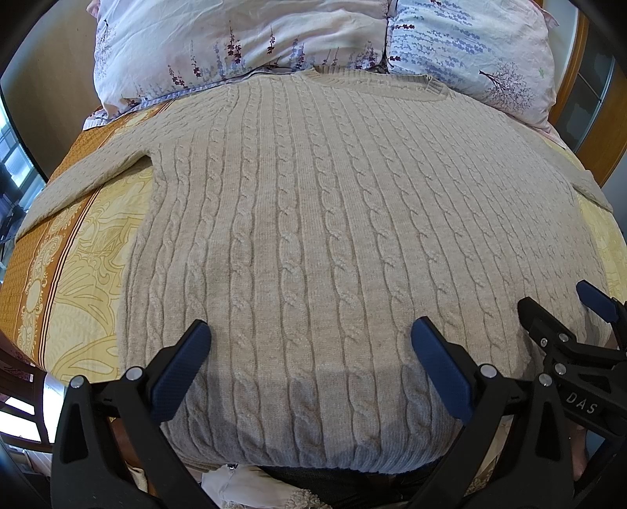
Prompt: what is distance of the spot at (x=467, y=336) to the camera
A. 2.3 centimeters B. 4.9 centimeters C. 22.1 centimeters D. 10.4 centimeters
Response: D. 10.4 centimeters

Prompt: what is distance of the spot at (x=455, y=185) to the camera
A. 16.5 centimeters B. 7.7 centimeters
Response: A. 16.5 centimeters

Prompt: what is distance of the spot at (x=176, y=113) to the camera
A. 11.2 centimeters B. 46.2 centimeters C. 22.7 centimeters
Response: C. 22.7 centimeters

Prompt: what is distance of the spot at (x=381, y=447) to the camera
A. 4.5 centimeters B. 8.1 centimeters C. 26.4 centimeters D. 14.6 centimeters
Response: B. 8.1 centimeters

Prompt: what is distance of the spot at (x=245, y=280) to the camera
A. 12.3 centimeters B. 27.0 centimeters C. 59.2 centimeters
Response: A. 12.3 centimeters

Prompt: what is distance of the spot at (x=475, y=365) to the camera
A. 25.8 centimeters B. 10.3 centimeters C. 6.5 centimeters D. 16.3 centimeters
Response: C. 6.5 centimeters

